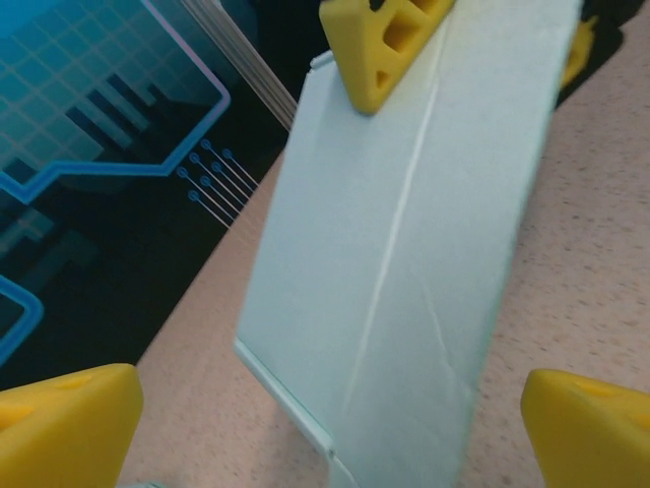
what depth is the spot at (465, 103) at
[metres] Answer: I'd estimate 0.113 m.
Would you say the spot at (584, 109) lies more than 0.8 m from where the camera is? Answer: no
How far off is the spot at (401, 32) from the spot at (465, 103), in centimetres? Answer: Looks like 3.4 cm.
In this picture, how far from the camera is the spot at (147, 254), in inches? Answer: The spot at (147, 254) sits about 23.9 in away.
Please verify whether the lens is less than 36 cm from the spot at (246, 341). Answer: yes
